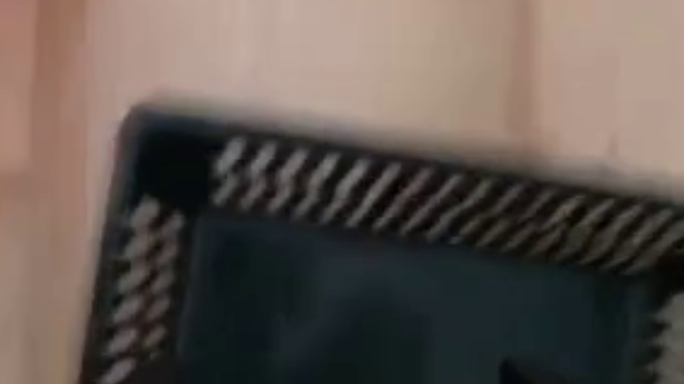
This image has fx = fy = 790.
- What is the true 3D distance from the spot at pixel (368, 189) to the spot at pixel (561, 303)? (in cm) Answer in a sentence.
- They're about 6.8 cm apart.
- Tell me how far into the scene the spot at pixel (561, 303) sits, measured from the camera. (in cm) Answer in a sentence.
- The spot at pixel (561, 303) sits about 21.6 cm away.
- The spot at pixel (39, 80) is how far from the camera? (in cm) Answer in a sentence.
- It's roughly 20.1 cm from the lens.
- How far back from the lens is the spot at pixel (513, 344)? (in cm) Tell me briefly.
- Approximately 21.2 cm.
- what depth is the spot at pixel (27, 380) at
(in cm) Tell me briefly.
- 19.1 cm from the camera.
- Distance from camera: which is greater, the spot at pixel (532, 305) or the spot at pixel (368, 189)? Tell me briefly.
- Probably the spot at pixel (532, 305).
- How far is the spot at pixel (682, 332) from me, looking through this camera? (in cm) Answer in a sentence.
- Its depth is about 20.9 cm.
